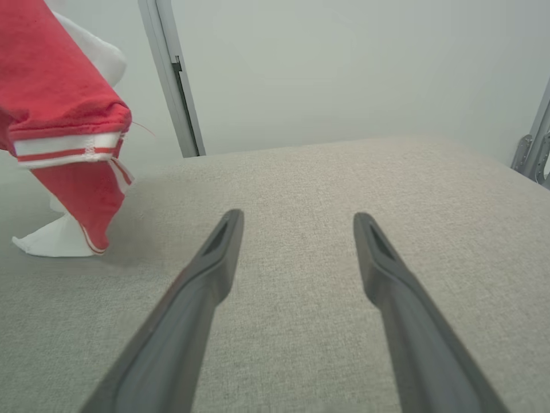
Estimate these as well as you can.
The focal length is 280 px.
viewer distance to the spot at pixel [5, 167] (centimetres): 79
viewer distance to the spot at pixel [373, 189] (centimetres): 34
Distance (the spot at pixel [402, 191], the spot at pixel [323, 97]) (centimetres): 49
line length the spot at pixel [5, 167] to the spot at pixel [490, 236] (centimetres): 110
